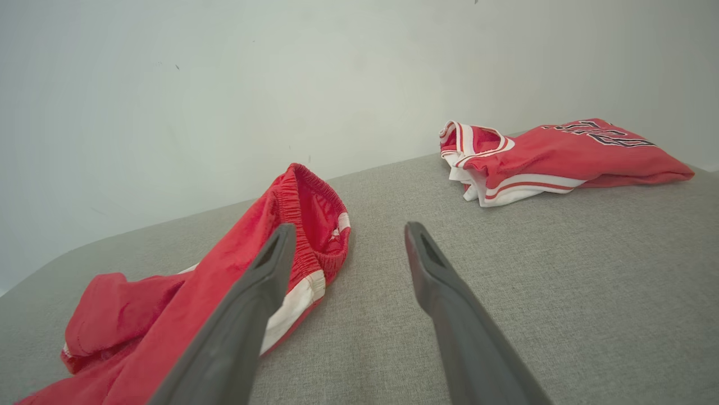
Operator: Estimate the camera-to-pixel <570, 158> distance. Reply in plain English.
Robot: Approximately 10.2in.
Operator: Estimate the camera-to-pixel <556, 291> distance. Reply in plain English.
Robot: Approximately 7.6in.
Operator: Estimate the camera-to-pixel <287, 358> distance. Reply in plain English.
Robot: Approximately 7.8in.
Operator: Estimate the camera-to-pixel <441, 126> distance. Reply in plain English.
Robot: Approximately 24.3in.
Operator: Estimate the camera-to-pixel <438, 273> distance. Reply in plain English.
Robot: Approximately 3.3in.
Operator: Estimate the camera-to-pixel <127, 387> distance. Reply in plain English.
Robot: Approximately 5.8in.
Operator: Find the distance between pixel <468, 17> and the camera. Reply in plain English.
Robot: Around 20.5in.
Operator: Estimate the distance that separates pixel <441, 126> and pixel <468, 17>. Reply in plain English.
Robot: Estimated: 8.1in.
